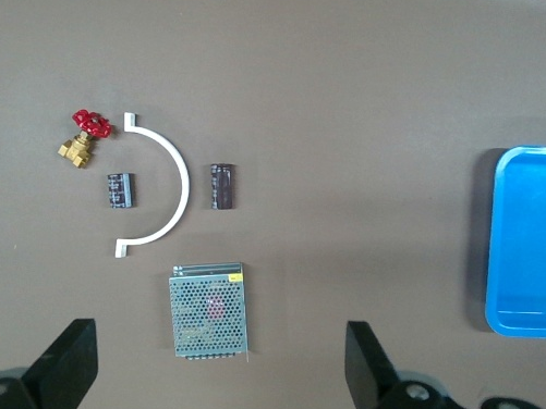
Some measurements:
Which way and how far, horizontally and vertically, to line the fingers up with the dark electrolytic capacitor at [220, 171], in centimetres? Answer: left by 2.6 cm and up by 4.4 cm
How far past the fingertips, in the pointing direction, is the dark electrolytic capacitor at [220, 171], in centimetres? Answer: 40.8 cm
